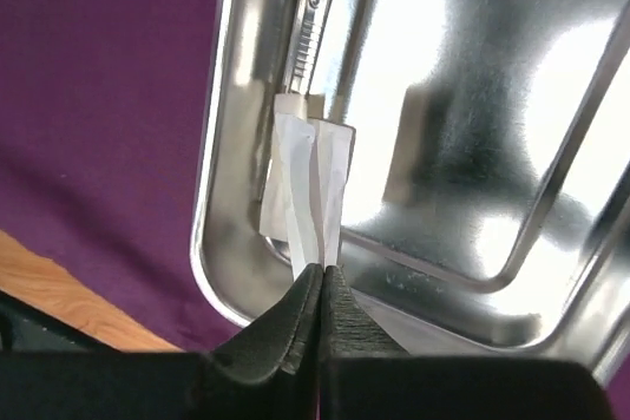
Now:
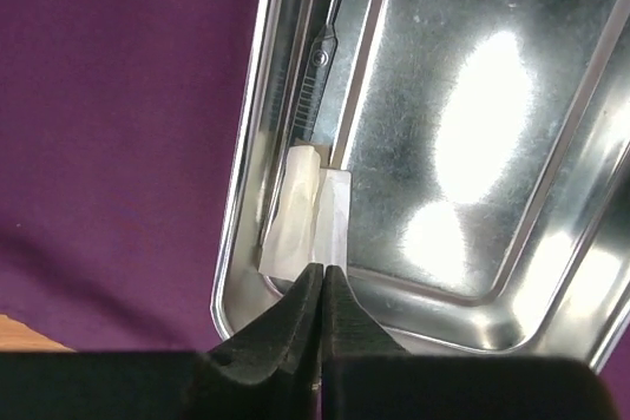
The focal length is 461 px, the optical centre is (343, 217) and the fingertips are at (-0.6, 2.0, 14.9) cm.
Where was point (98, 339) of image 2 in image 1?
[121, 289]
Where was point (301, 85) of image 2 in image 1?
[299, 27]
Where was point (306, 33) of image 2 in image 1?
out of view
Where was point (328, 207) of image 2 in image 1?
[325, 164]
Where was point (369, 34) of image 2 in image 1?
out of view
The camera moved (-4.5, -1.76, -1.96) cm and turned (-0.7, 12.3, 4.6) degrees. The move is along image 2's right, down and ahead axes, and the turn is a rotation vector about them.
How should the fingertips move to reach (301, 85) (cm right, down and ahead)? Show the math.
In image 1: (299, 27)
Lens distortion: small
With the camera's turn undone = (299, 27) rotated by (0.7, -12.3, -4.6) degrees = (178, 19)
Parallax in x = 178 - 301 = -123 px
Pixels from centre = 178 - 343 = -165 px
Depth = (focal length × move right - pixels from centre × move ahead) / parallax = (461 × (-4.5) - (-165) × (-1.96)) / (-123) = (-2074.5 - 323.4) / (-123) = -2397.9 / (-123) = 19.5 cm
Right of the camera = (x - centre x) × depth / focal length = (301 - 343) × 19.5 / 461 = -1.8 cm
Down from the camera = (y - centre y) × depth / focal length = (85 - 217) × 19.5 / 461 = -5.6 cm
From the fingertips = (right, down, depth) - fingertips = (-1.8, -5.6, 19.5) - (-0.6, 2.0, 14.9) = (-1.2, -7.6, 4.6) cm
Between the fingers? no
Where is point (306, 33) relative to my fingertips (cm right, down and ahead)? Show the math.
In image 1: out of view, so can't triangulate
Depth ≈ 18.9 cm
Right of the camera = (x - centre x) × depth / focal length = (306 - 343) × 18.9 / 461 = -1.5 cm
Down from the camera = (y - centre y) × depth / focal length = (33 - 217) × 18.9 / 461 = -7.5 cm
From the fingertips = (right, down, depth) - fingertips = (-1.5, -7.5, 18.9) - (-0.6, 2.0, 14.9) = (-0.9, -9.5, 4.0) cm
Between the fingers? no
